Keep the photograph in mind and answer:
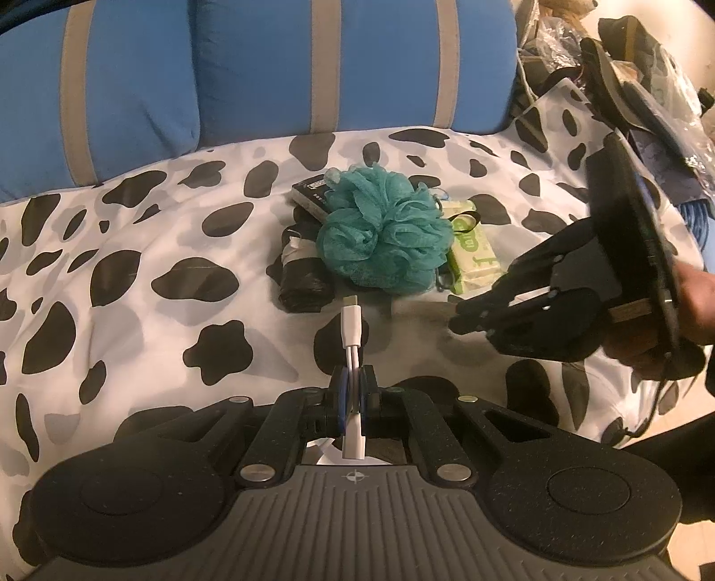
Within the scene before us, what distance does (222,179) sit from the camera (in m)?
0.390

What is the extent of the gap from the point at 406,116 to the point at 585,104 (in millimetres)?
381

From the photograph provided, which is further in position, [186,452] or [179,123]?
[179,123]

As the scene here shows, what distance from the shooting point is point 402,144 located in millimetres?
483

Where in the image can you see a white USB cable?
(351,326)

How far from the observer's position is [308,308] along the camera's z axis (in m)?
0.295

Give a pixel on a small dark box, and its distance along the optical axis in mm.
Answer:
(310, 194), 374 mm

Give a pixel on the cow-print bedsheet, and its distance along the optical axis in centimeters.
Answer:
(133, 277), 27.5 centimeters

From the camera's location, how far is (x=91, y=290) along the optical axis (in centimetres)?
26.7

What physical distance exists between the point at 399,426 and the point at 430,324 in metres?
0.212

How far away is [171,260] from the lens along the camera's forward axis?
29.8cm

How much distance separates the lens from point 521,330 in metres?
0.191

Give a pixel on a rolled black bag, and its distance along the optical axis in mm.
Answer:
[301, 277], 288 mm

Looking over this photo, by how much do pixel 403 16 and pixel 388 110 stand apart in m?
0.176

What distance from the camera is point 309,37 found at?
0.374 meters

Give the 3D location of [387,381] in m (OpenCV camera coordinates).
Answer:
(0.026, 0.066, 0.259)

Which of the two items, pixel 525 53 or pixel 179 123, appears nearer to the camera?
pixel 179 123

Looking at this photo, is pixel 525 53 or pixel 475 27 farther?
pixel 525 53

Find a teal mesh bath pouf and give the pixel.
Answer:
[384,233]

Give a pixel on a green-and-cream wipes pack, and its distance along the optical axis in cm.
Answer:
(471, 250), 33.4 cm

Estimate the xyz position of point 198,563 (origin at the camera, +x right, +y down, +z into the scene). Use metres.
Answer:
(-0.024, 0.040, 0.034)

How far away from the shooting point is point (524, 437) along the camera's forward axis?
0.239ft

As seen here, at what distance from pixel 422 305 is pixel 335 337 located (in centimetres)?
9.0
